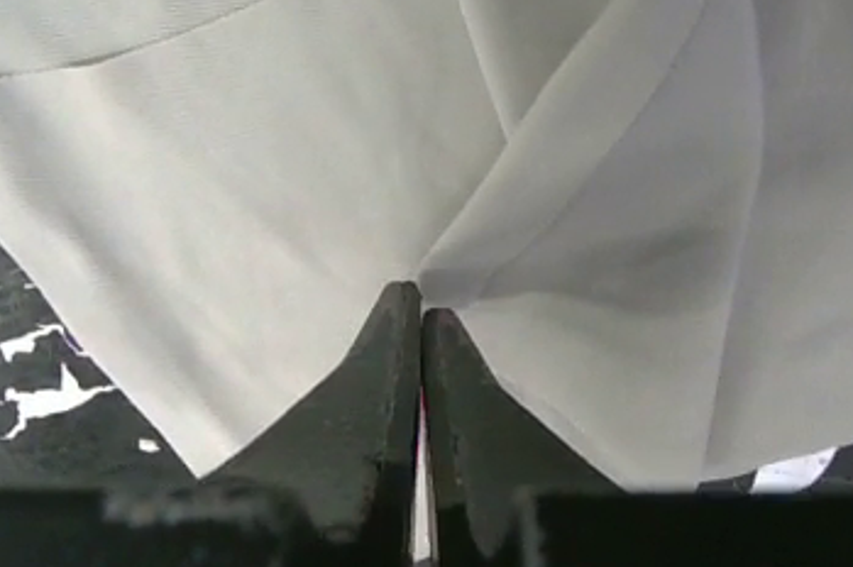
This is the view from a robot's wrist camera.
<question>Would the gripper still be short of the fabric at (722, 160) after advancing 0.036 m in the direction it points? (Y/N)</question>
<answer>N.</answer>
<question>Does the ray from the fingers go within 0.025 m of the fabric? (Y/N)</question>
<answer>N.</answer>
